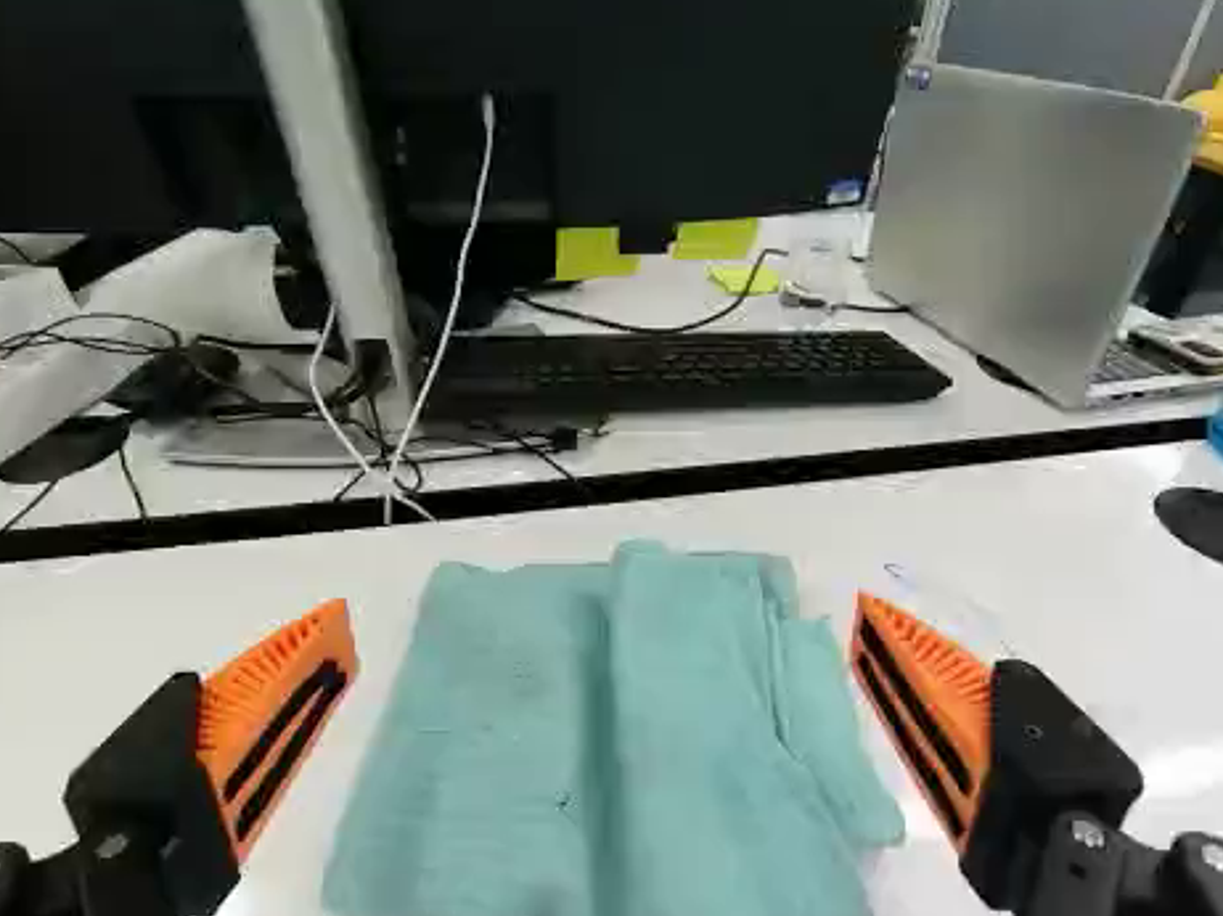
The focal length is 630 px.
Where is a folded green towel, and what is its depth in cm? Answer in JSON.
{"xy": [604, 769], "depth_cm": 27.3}
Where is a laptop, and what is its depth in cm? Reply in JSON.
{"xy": [1028, 213], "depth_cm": 52.5}
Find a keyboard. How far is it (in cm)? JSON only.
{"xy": [686, 371], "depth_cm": 52.6}
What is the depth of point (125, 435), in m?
0.481
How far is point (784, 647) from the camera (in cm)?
32.9
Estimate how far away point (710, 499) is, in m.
0.455
